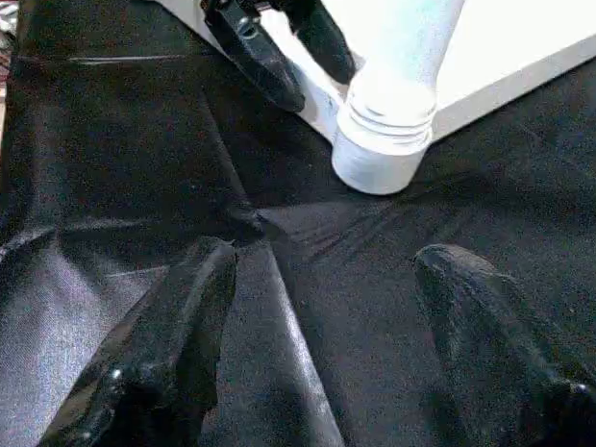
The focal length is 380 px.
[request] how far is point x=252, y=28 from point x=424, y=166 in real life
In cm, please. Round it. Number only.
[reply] 13
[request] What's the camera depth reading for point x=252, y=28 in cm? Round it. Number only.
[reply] 21
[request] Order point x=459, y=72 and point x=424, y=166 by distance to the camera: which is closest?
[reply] point x=424, y=166
